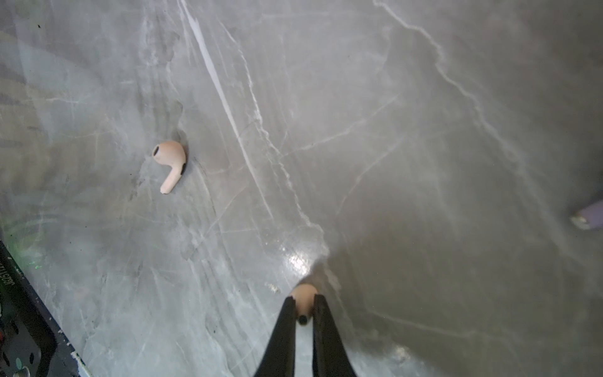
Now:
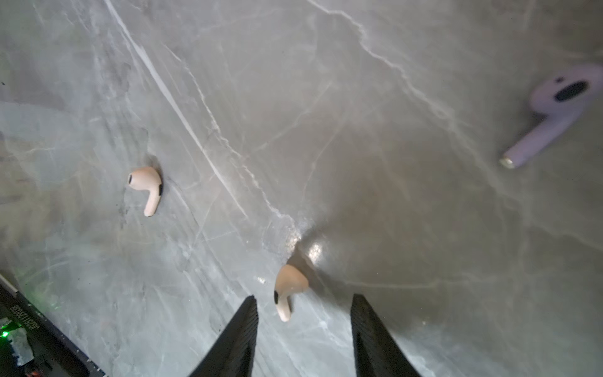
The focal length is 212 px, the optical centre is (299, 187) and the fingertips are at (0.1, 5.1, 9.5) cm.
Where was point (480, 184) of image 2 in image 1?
[542, 239]
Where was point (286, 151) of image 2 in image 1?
[330, 158]
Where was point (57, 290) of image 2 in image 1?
[44, 249]
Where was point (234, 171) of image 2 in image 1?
[268, 166]
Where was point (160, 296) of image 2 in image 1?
[156, 280]
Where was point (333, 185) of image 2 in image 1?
[375, 204]
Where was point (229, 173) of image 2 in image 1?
[262, 168]
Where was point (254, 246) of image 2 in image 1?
[273, 250]
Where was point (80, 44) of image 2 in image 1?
[131, 4]
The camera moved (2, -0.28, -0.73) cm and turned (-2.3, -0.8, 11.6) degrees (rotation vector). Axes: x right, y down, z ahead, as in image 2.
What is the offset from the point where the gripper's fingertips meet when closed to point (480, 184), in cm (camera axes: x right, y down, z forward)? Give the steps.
Same point in image 1: (542, 239)
Lens distortion: small
Without the rotation = (542, 239) rotated by (2.3, 0.8, -11.6) degrees = (553, 180)
Disparity in x = 553 - 480 = 73 px
Pixels from centre = 553 - 299 = 254 px
Depth = (focal length × move right - pixels from centre × move ahead) / disparity = (212 × 2 - 254 × (-0.73)) / 73 = (424 - (-185.42)) / 73 = 609.42 / 73 = 8.3 cm
Right of the camera = (x - centre x) × depth / focal length = (480 - 299) × 8.3 / 212 = 7.1 cm
Down from the camera = (y - centre y) × depth / focal length = (184 - 187) × 8.3 / 212 = -0.1 cm
From the fingertips = (right, down, depth) - fingertips = (7.1, -0.1, 8.3) - (0.1, 5.1, 9.5) = (7.0, -5.2, -1.2) cm
Would the fingertips close on that exact spot? no
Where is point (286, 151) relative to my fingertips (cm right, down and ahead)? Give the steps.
Same point in image 1: (330, 158)
Lens distortion: small
Without the rotation = (330, 158) rotated by (2.3, 0.8, -11.6) degrees = (326, 143)
Disparity in x = 326 - 286 = 40 px
Pixels from centre = 326 - 299 = 27 px
Depth = (focal length × move right - pixels from centre × move ahead) / disparity = (212 × 2 - 27 × (-0.73)) / 40 = (424 - (-19.71)) / 40 = 443.71 / 40 = 11.1 cm
Right of the camera = (x - centre x) × depth / focal length = (286 - 299) × 11.1 / 212 = -0.7 cm
Down from the camera = (y - centre y) × depth / focal length = (151 - 187) × 11.1 / 212 = -1.9 cm
From the fingertips = (right, down, depth) - fingertips = (-0.7, -1.9, 11.1) - (0.1, 5.1, 9.5) = (-0.8, -7.0, 1.6) cm
Would the fingertips close on that exact spot? no
